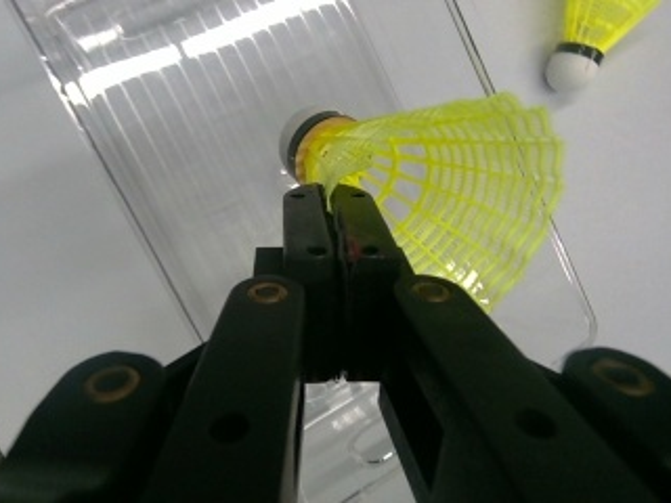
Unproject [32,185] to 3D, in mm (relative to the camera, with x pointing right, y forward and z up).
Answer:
(-148, 211, 32)

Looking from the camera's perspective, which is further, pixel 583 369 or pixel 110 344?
pixel 110 344

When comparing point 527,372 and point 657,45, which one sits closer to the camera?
point 527,372

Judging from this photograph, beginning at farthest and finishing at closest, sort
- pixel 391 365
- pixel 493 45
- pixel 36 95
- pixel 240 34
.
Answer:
pixel 493 45, pixel 240 34, pixel 36 95, pixel 391 365

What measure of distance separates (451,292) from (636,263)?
0.965 feet

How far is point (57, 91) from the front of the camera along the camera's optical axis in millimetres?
213

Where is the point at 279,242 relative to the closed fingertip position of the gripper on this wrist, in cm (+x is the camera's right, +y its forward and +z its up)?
(-2.7, 14.0, 0.1)

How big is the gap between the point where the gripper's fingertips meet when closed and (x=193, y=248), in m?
0.145

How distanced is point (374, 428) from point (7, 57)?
27.3 centimetres

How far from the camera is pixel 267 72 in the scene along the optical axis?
242mm

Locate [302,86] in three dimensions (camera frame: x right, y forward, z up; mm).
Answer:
(-18, 248, 90)

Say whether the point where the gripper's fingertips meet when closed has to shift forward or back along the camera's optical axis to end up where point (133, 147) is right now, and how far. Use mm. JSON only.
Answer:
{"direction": "forward", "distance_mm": 116}

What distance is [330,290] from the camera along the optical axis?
0.287ft

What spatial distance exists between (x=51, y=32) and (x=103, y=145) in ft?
0.195

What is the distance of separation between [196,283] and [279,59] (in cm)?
12.9

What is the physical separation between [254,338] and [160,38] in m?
0.215

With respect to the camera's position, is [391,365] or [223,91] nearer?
[391,365]

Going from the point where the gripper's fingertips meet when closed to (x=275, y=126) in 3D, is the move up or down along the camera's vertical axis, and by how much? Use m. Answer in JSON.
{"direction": "up", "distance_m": 0.063}

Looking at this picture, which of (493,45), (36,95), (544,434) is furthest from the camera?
(493,45)

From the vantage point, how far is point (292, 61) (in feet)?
0.808

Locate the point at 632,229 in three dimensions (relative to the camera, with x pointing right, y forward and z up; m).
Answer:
(0.196, 0.315, 0.015)

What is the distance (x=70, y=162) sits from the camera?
0.216m

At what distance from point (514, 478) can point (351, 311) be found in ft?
0.145

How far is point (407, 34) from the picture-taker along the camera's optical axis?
26.5 cm

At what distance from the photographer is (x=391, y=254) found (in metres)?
0.088

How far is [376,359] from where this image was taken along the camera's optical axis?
3.55 inches

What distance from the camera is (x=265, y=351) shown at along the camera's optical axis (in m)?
0.065
